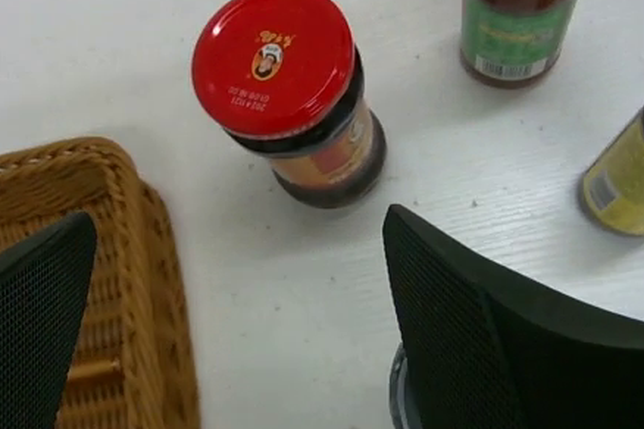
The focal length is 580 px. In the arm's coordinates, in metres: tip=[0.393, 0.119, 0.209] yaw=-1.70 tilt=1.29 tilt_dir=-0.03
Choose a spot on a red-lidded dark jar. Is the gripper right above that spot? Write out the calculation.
Red-lidded dark jar: at (278, 77)
Going straight down, the gripper lands at: (363, 310)
Error right in the image ≈ -0.003 m
Error up in the image ≈ 0.070 m
Image right, in the arm's axes = (cos(yaw), sin(yaw)) = (cos(-1.70), sin(-1.70)) = (-0.129, -0.992)
Image up, in the arm's axes = (-sin(yaw), cos(yaw)) = (0.992, -0.129)
Move = error right · image right + error up · image up = -0.003 · (-0.129, -0.992) + 0.070 · (0.992, -0.129) = (0.070, -0.006) m
Target = tip + move = (0.393, 0.119) + (0.070, -0.006) = (0.463, 0.113) m
Length of the move = √(0.070² + (-0.006)²) = 0.070 m
Lined up (within 0.02 m)? 0.070 ≥ 0.02, so no
